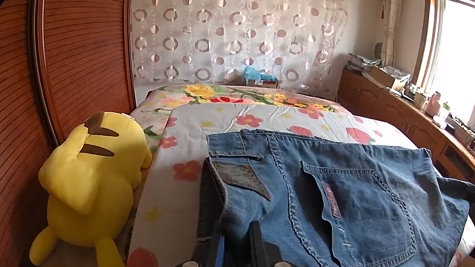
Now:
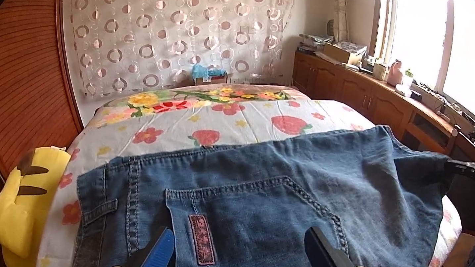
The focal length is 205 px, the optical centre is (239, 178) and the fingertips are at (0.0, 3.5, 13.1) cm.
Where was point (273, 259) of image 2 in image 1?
[373, 221]
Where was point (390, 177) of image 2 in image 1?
[433, 184]
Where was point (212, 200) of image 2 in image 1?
[331, 176]
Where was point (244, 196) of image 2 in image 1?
[350, 177]
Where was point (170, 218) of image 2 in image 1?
[313, 180]
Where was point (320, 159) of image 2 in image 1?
[388, 165]
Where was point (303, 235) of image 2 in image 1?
[388, 209]
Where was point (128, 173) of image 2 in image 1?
[267, 140]
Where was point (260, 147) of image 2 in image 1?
[356, 147]
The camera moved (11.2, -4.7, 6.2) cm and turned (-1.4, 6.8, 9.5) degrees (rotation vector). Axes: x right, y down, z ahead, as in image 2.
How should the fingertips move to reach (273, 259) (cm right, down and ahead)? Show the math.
Match in image 1: (373, 221)
Lens distortion: too large to triangulate
Depth ≈ 15.3 cm
Right of the camera ≈ 2.7 cm
Down from the camera ≈ 6.5 cm
Offset = (right, down, depth) − fingertips = (2.7, 6.5, 15.3) − (0.0, 3.5, 13.1) = (2.7, 3.0, 2.2) cm
Between the fingers? no
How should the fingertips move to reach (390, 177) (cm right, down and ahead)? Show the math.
Match in image 1: (433, 184)
Lens distortion: too large to triangulate
Depth ≈ 22.4 cm
Right of the camera ≈ 20.6 cm
Down from the camera ≈ -0.1 cm
Offset = (right, down, depth) − fingertips = (20.6, -0.1, 22.4) − (0.0, 3.5, 13.1) = (20.6, -3.6, 9.3) cm
Between the fingers? no
